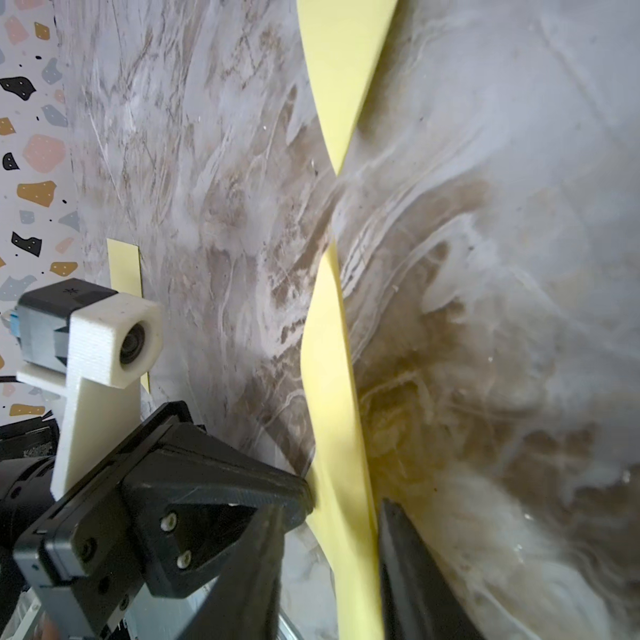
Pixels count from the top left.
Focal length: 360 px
Input: State the up/down offset of the paper seen at (343, 28) from the gripper's pointing line in the gripper's own frame. No need to be exact.
Output: up 112mm
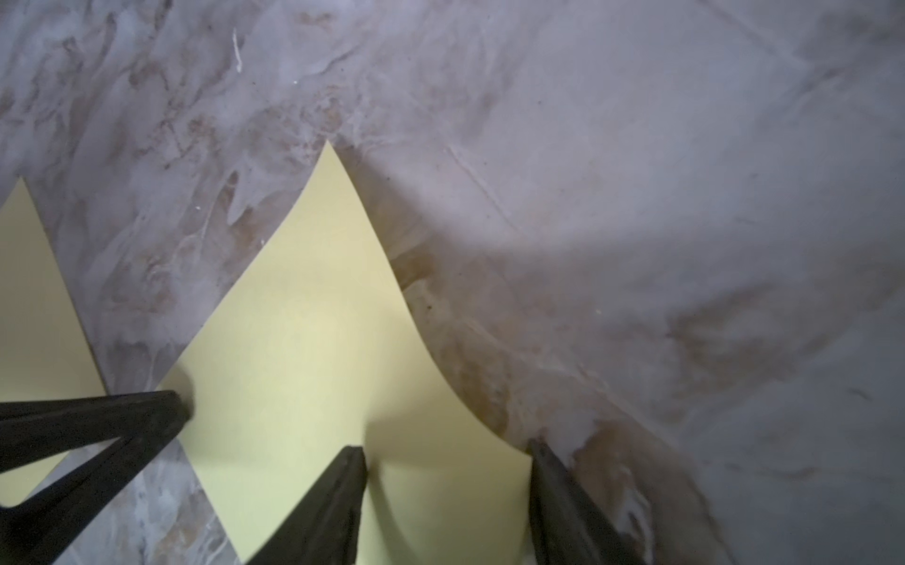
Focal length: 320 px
Input: State the up/down offset of the paper seen at (309, 367) from the gripper's pointing line in the gripper's own frame. No need to be exact.
Output: up 6mm
